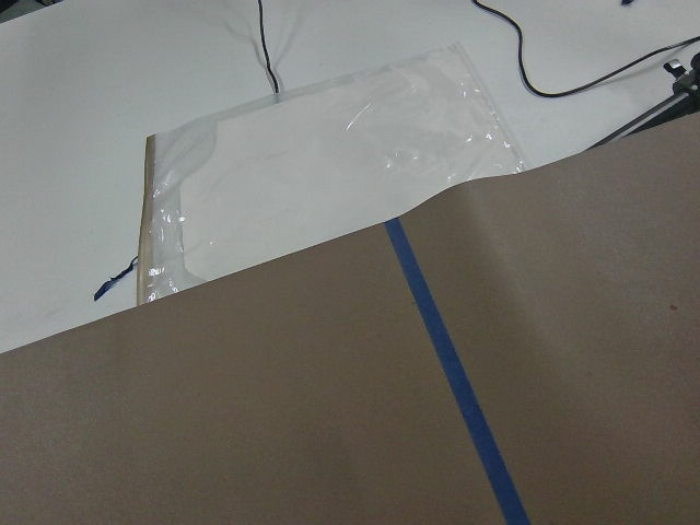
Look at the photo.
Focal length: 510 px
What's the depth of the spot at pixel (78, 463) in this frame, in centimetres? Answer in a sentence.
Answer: From the viewpoint of this photo, the spot at pixel (78, 463) is 29.4 centimetres away.
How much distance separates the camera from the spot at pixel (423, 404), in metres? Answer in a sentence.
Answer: The camera sees the spot at pixel (423, 404) at a depth of 0.271 metres.
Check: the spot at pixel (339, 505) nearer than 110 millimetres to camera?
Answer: Nope.
